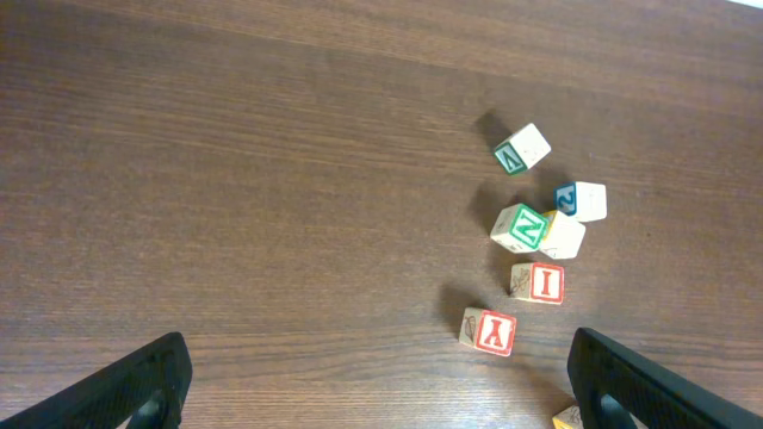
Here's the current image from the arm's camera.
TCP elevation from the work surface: 22 centimetres.
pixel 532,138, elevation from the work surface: 3 centimetres.
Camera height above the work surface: 31 centimetres.
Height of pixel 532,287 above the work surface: 3 centimetres.
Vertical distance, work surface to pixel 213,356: 0 centimetres.
